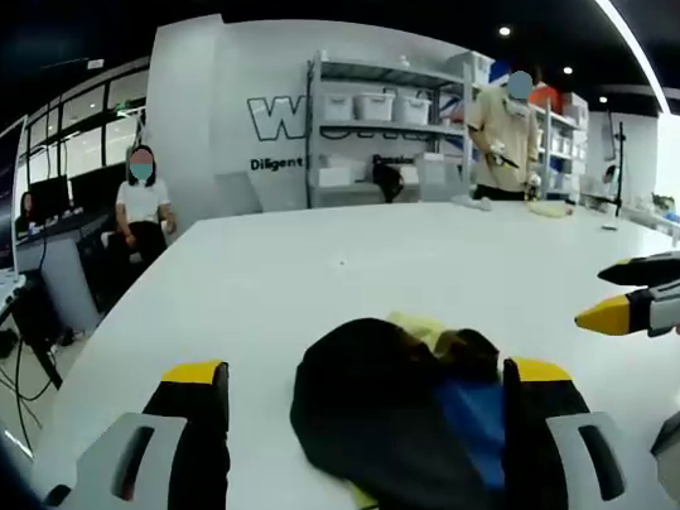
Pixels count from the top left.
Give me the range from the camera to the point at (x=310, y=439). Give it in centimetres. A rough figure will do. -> 18
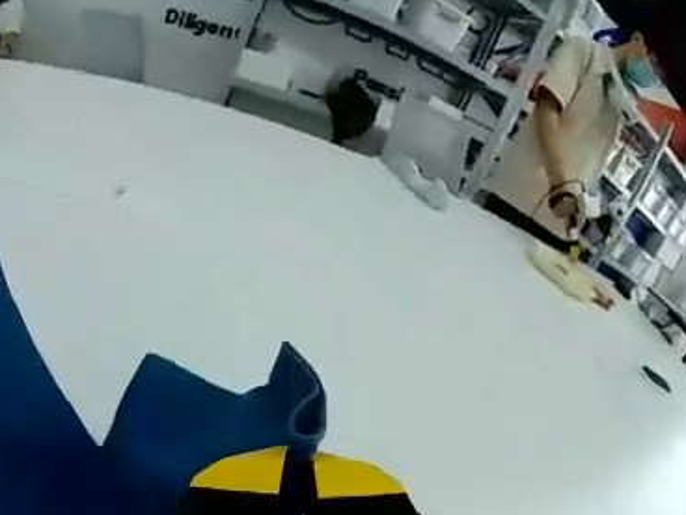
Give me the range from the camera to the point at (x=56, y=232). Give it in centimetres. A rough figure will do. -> 26
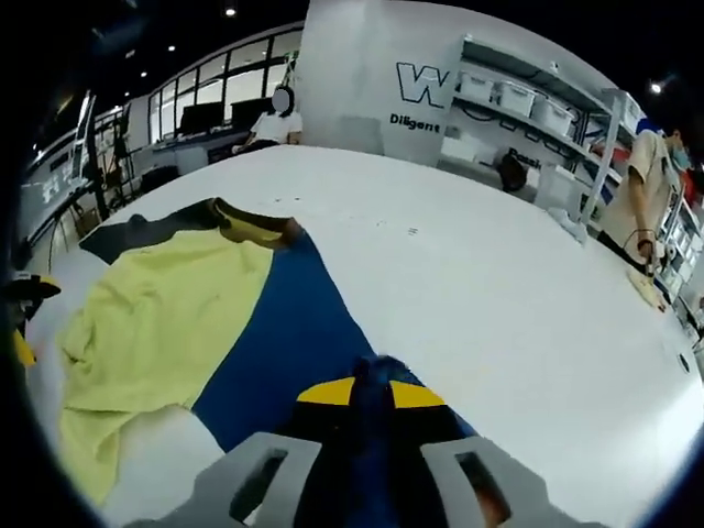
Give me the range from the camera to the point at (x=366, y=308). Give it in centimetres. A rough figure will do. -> 20
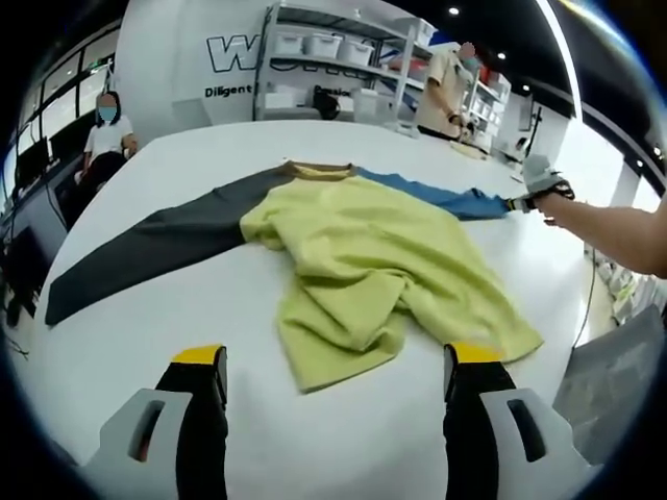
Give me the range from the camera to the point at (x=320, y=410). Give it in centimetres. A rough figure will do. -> 11
